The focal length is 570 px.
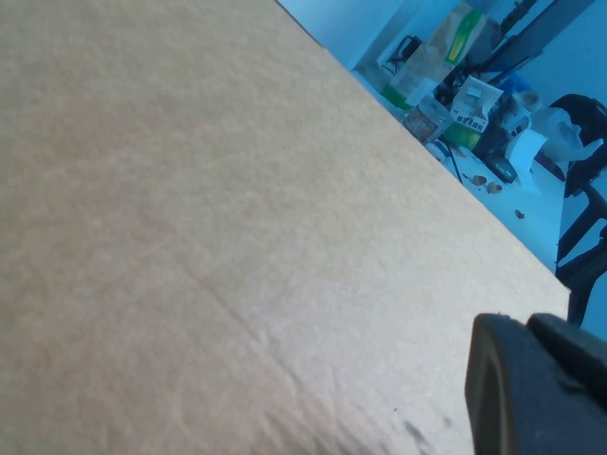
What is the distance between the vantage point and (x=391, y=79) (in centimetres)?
125.3

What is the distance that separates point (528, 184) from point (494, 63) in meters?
0.44

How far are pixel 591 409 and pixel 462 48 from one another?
1.19 m

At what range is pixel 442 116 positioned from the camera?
3.738ft

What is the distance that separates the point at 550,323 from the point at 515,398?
3.0 centimetres

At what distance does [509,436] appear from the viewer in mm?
75

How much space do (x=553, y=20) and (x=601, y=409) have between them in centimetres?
174.3

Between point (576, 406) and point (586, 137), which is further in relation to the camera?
point (586, 137)

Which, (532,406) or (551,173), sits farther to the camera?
(551,173)

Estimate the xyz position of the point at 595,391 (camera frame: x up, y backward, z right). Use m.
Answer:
(-0.023, -0.086, 0.044)

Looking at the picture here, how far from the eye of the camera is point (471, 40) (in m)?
1.17

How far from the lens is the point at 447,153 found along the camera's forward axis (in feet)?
3.79

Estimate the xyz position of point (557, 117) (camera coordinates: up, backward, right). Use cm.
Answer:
(33.9, -166.2, 74.4)

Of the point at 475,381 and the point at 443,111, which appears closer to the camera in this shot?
the point at 475,381

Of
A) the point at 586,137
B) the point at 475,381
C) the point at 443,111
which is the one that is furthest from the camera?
the point at 586,137

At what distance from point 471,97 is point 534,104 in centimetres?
47.4

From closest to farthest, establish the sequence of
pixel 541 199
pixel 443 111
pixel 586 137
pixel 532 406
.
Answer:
pixel 532 406, pixel 443 111, pixel 541 199, pixel 586 137

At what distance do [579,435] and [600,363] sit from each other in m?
0.02

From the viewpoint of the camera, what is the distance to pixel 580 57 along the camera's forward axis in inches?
70.89

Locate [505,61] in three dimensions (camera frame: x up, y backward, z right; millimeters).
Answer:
(492, -1636, 588)

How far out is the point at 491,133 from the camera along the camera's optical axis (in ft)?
4.61

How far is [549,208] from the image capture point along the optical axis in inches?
53.28

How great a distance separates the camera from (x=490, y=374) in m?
0.10
